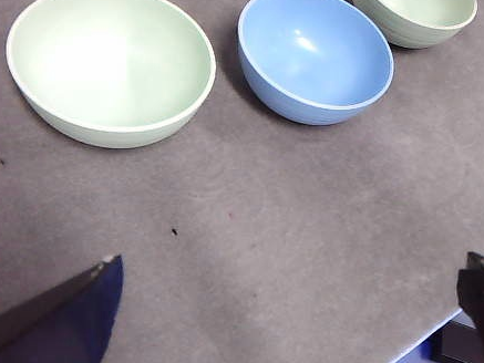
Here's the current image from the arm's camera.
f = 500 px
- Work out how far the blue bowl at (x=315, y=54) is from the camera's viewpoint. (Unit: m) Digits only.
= 0.477
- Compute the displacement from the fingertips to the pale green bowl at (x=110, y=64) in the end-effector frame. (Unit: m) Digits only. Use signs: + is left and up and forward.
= [0.147, 0.009, 0.293]
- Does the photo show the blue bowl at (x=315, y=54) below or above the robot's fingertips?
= above
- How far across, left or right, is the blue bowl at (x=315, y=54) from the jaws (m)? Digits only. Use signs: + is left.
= -0.020
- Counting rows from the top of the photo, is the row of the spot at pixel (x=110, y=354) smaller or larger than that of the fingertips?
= larger
